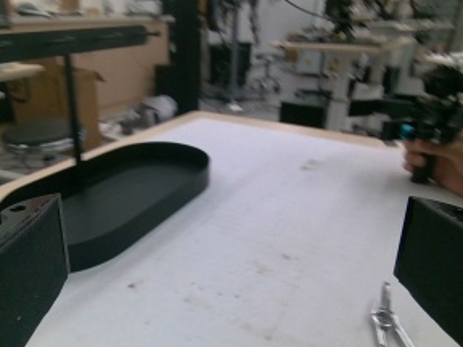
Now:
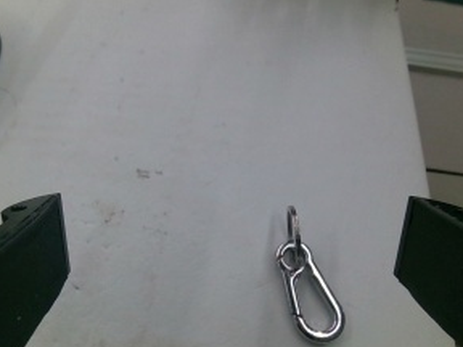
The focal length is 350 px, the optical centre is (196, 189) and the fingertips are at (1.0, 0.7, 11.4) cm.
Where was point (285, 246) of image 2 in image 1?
[378, 310]
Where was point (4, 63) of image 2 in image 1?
[209, 190]
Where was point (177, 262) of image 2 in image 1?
[302, 302]
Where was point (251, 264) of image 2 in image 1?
[353, 317]
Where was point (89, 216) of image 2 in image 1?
[249, 266]
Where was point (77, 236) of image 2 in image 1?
[242, 274]
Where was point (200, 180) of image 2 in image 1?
[323, 268]
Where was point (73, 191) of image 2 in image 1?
[241, 253]
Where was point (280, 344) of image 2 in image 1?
out of view
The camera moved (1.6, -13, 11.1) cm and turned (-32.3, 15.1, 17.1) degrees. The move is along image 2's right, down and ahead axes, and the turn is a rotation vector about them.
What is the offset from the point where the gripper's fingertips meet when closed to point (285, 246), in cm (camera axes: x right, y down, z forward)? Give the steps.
In image 1: (378, 310)
Lens distortion: small
With the camera's turn undone = (378, 310) rotated by (32.3, -15.1, -17.1) degrees = (269, 66)
Disparity in y = 66 − 246 = -180 px
Pixels from centre = 66 − 189 = -123 px
Depth = (focal length × move down − pixels from centre × move ahead) / disparity = (350 × (-13) − (-123) × 11.1) / (-180) = (-4550 − (-1365.3)) / (-180) = -3184.7 / (-180) = 17.7 cm
Right of the camera = (x − centre x) × depth / focal length = (285 − 196) × 17.7 / 350 = 4.5 cm
Down from the camera = (y − centre y) × depth / focal length = (246 − 189) × 17.7 / 350 = 2.9 cm
From the fingertips = (right, down, depth) − fingertips = (4.5, 2.9, 17.7) − (1.0, 0.7, 11.4) = (3.5, 2.2, 6.3) cm
Would the fingertips close on that exact spot? no
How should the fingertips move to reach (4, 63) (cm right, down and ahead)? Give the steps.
In image 1: (209, 190)
Lens distortion: small
With the camera's turn undone = (209, 190) rotated by (32.3, -15.1, -17.1) degrees = (73, -21)
Disparity in y = -21 − 63 = -84 px
Pixels from centre = -21 − 189 = -210 px
Depth = (focal length × move down − pixels from centre × move ahead) / disparity = (350 × (-13) − (-210) × 11.1) / (-84) = (-4550 − (-2331)) / (-84) = -2219 / (-84) = 26.4 cm
Right of the camera ≈ -14.6 cm
Down from the camera ≈ -9.6 cm
From the fingertips = (right, down, depth) − fingertips = (-14.6, -9.6, 26.4) − (1.0, 0.7, 11.4) = (-15.6, -10.3, 15.0) cm
Would the fingertips close on that exact spot? no
